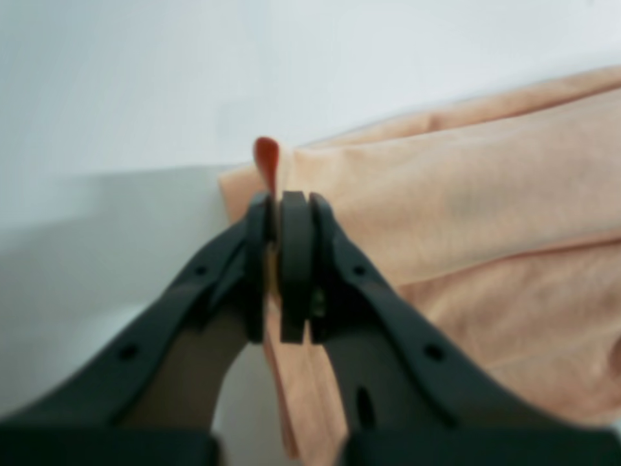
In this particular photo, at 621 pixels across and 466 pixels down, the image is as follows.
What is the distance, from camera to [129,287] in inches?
6.15

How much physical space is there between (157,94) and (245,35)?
45 millimetres

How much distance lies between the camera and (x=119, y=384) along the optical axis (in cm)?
5.1

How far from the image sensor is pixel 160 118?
0.147 m

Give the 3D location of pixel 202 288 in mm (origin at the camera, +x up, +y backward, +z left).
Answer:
(-12, -76, 24)

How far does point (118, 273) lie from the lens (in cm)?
15.5

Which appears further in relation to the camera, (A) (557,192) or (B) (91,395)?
(A) (557,192)

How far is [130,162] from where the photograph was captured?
5.83 inches

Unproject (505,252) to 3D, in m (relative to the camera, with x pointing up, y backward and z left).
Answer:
(-0.009, -0.173, -0.092)

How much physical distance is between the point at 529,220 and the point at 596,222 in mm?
35

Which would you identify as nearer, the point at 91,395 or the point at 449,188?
the point at 91,395

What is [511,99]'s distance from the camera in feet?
0.553

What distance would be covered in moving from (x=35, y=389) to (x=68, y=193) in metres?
0.099

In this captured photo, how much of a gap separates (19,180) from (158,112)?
69mm

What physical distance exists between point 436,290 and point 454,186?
0.049 m

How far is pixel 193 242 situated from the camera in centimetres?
15.6

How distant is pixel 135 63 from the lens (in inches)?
5.61

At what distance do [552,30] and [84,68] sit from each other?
0.203 m

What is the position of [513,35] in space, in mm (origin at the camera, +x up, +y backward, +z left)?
(86, -159, -88)

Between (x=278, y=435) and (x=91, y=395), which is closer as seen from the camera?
(x=91, y=395)

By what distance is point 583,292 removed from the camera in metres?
0.181
